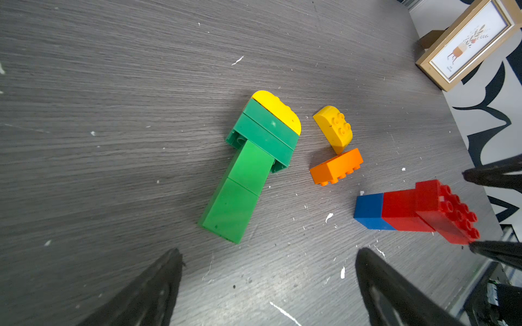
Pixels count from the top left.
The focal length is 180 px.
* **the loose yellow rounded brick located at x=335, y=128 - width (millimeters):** 36
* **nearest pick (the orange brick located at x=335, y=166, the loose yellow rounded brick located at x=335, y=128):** orange brick
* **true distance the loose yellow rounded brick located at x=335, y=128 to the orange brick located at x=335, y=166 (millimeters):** 60
